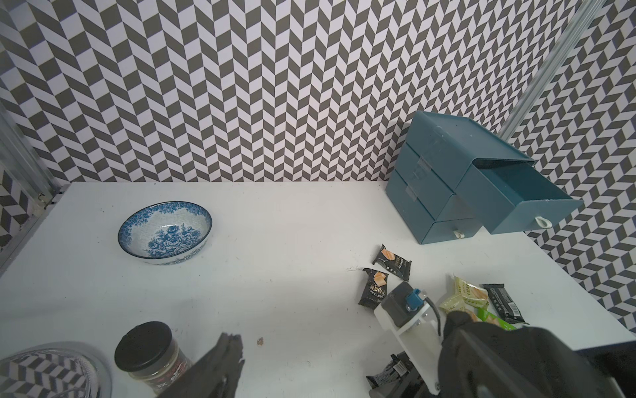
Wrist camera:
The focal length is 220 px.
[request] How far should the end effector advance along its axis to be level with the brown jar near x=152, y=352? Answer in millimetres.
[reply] I'd say 72 mm.
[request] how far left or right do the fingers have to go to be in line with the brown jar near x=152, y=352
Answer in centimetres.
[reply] Probably 17.6 cm to the left.
